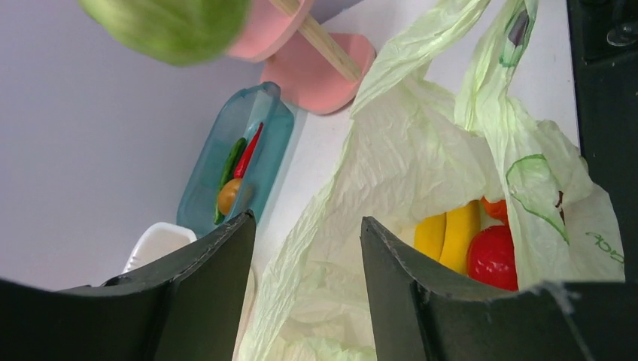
If this photo were rotated 180 degrees, which side would the bag at column 442, row 150 be on, right or left? left
Does the bag at column 442, row 150 come before or after the image centre in a left-to-right scan? after
